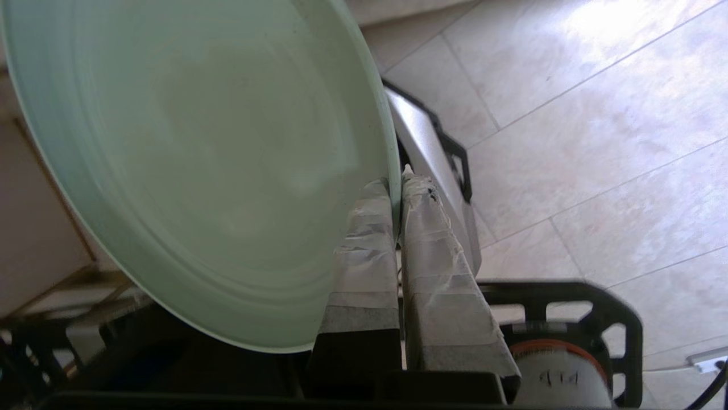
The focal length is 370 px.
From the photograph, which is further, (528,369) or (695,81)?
(695,81)

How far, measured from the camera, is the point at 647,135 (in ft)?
3.264

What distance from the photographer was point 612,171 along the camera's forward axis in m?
1.056

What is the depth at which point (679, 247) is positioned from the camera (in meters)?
1.120

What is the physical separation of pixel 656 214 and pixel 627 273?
0.224 metres

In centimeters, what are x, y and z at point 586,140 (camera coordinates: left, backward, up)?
(-62.5, -103.2, 19.0)

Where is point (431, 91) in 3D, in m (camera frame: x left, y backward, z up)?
(-0.186, -1.057, 0.336)

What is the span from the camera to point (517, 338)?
317mm

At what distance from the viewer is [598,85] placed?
96.5 cm

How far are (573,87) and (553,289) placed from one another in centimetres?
86.6

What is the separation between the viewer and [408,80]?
105.6cm

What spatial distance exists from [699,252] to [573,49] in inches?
29.94

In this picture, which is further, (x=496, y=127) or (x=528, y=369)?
(x=496, y=127)

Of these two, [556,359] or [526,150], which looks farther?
[526,150]

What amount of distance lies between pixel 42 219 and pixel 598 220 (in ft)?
6.633

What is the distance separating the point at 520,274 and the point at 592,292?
41.10 inches

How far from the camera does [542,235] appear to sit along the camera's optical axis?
1193 mm

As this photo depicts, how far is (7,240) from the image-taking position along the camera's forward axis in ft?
4.259

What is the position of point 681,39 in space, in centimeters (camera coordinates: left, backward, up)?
(-77.3, -88.5, 41.3)

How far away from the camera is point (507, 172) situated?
112.0cm

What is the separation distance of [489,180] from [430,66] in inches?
15.56
